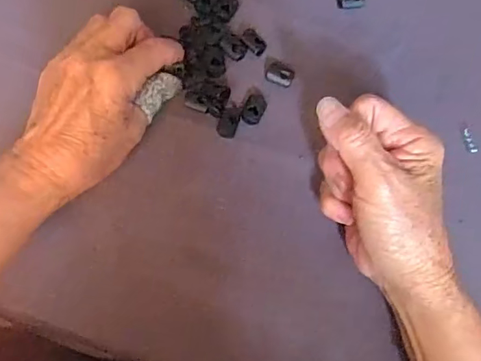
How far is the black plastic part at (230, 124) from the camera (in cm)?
35.6
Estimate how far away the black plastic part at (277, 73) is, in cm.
36.8
